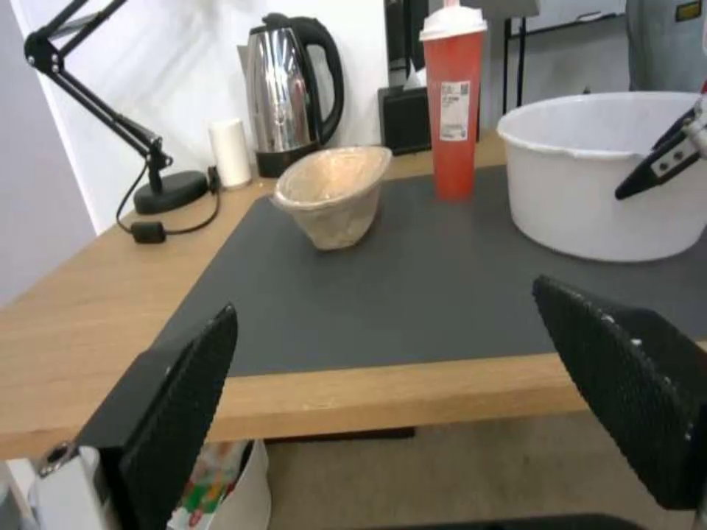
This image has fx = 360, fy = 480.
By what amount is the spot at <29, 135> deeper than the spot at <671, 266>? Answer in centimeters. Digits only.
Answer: 52.0
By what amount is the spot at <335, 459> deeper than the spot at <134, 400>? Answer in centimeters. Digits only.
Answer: 112.8
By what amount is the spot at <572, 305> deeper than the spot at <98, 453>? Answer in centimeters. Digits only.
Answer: 3.2
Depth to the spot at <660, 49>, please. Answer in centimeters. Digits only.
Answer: 104.3
